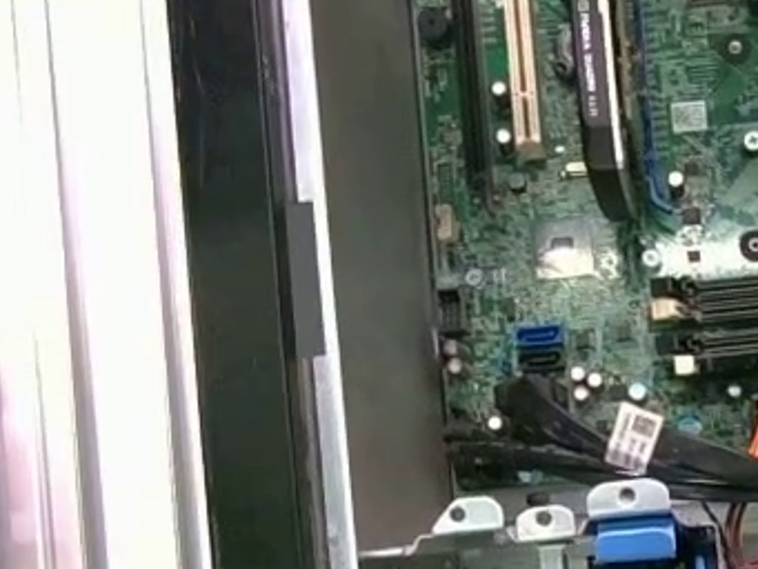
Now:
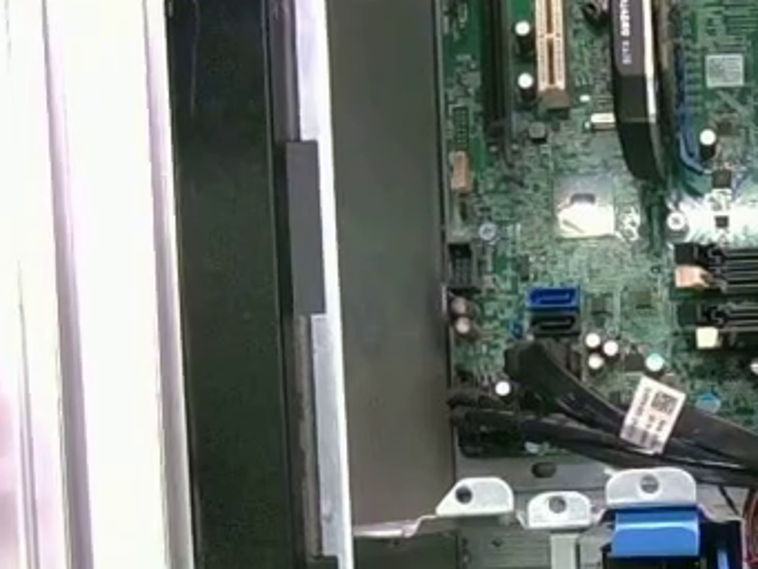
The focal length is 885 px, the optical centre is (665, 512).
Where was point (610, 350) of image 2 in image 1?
[594, 381]
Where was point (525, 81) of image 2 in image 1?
[503, 136]
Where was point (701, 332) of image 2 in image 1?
[678, 360]
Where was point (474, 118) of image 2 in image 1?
[457, 173]
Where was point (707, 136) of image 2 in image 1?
[676, 178]
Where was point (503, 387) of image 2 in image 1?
[495, 422]
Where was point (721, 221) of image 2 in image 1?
[693, 255]
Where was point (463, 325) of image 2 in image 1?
[455, 365]
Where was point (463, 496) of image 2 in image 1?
[457, 515]
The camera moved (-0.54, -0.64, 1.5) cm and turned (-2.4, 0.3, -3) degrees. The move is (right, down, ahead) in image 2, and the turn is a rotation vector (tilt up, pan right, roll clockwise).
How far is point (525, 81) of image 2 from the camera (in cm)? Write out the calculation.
Same point in image 1: (503, 136)
Lens distortion: small
With the camera's turn undone = (503, 136) rotated by (2.4, -0.3, 3) degrees = (516, 83)
Parallax in x = 516 − 525 = -9 px, too small to triangulate
Depth by eye ≈ 30.1 cm
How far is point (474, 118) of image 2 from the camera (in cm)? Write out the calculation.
Same point in image 1: (457, 173)
Lens distortion: small
With the camera's turn undone = (457, 173) rotated by (2.4, -0.3, 3) degrees = (468, 119)
Parallax in x = 468 − 474 = -6 px, too small to triangulate
Depth by eye ≈ 31.1 cm
